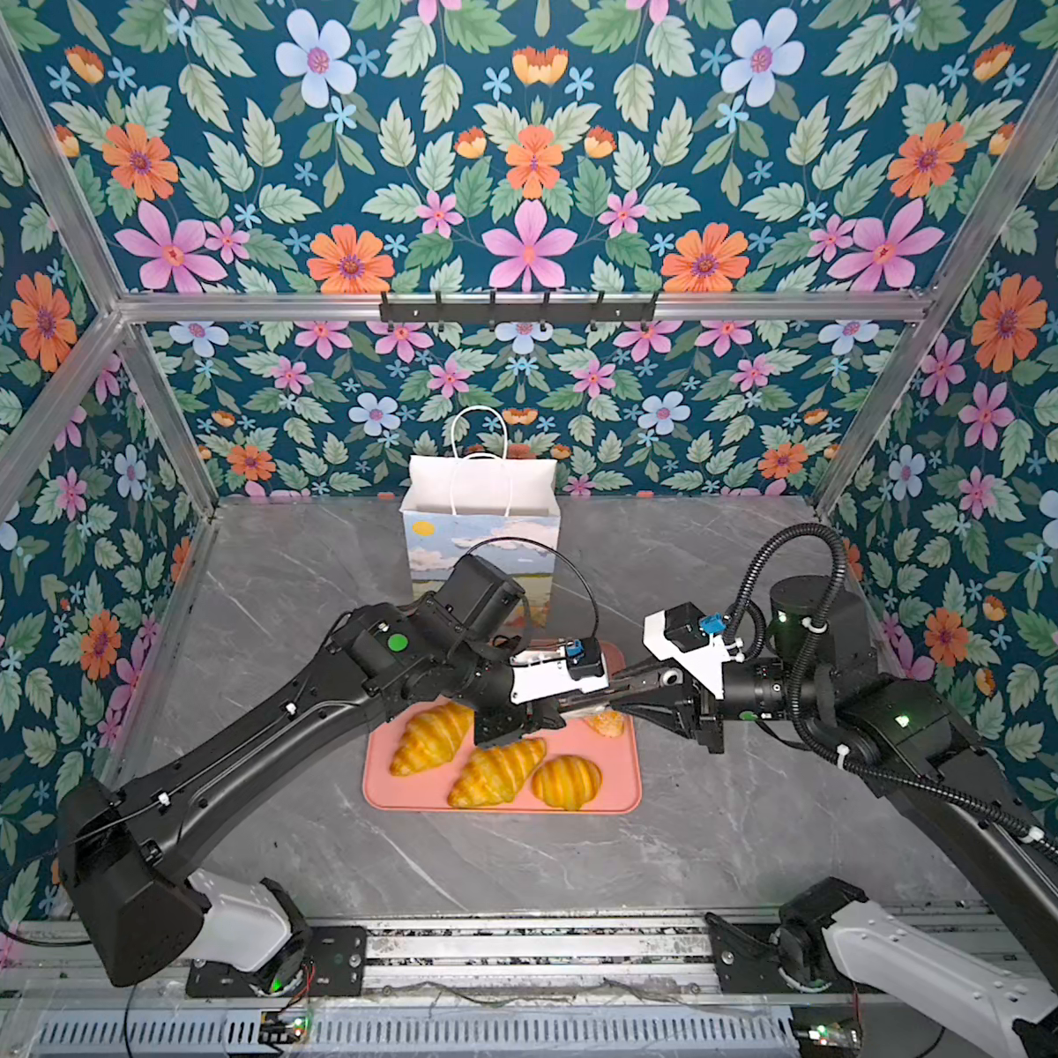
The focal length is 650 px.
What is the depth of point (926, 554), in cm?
99.7
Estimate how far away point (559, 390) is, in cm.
108.5
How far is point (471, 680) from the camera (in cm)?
58.5
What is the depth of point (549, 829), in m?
0.86
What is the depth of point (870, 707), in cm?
49.2
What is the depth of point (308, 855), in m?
0.84
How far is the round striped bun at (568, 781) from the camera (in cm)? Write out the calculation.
Endpoints: (537, 766), (598, 796)
True size ≈ 8.9 cm
Apparent size = √((598 − 537)² + (796 − 766)²) = 68 px
Depth = focal length × true size ÷ apparent size = 650 × 8.9 ÷ 68 = 85.1 cm
